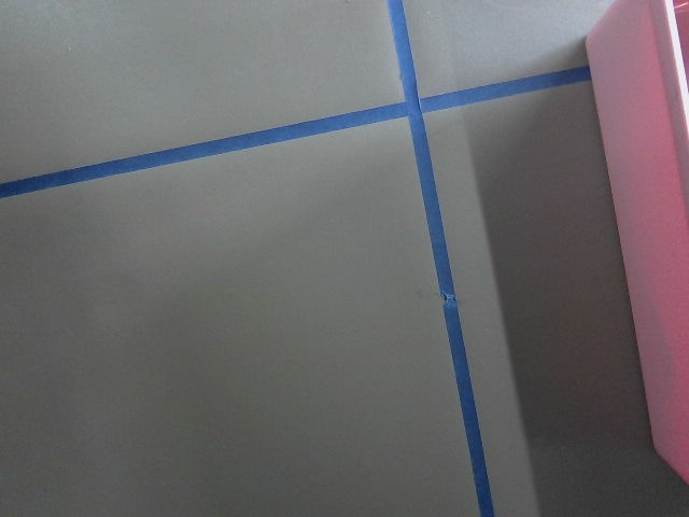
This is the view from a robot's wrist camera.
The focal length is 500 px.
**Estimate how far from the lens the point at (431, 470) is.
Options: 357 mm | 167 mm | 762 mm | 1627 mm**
357 mm

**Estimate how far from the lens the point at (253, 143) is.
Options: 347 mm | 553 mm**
347 mm

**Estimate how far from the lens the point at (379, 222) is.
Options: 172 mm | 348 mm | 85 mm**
348 mm

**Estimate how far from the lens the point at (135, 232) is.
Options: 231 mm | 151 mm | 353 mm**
353 mm

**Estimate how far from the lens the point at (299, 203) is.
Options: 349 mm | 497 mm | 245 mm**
349 mm

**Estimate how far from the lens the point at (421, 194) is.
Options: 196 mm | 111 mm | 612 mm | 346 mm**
346 mm

